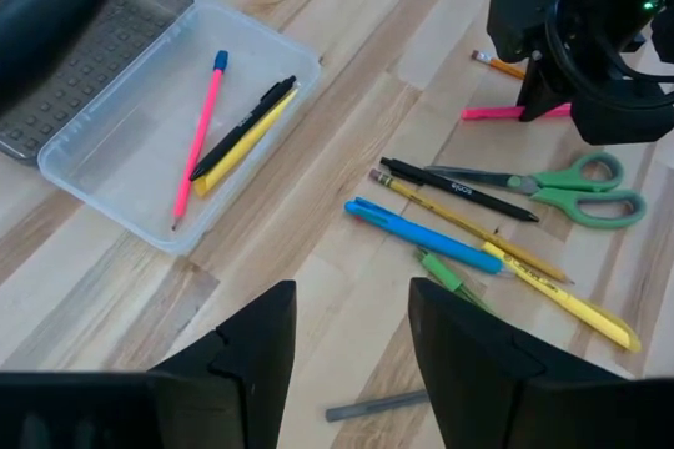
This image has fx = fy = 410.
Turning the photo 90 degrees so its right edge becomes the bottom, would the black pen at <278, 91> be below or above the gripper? Above
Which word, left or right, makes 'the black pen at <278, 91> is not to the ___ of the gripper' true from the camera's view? Right
